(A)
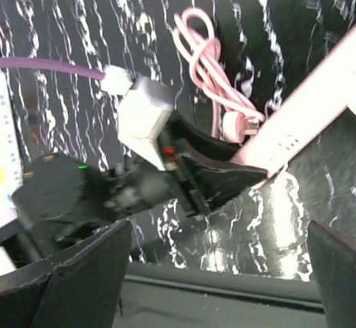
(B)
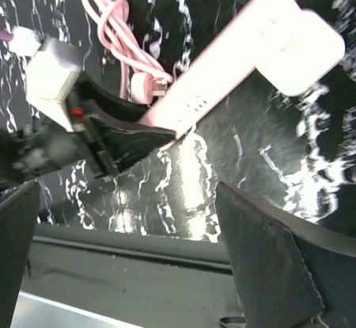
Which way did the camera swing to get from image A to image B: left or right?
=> Right.
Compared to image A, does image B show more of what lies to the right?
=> Yes.
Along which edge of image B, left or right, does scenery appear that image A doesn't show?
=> Right.
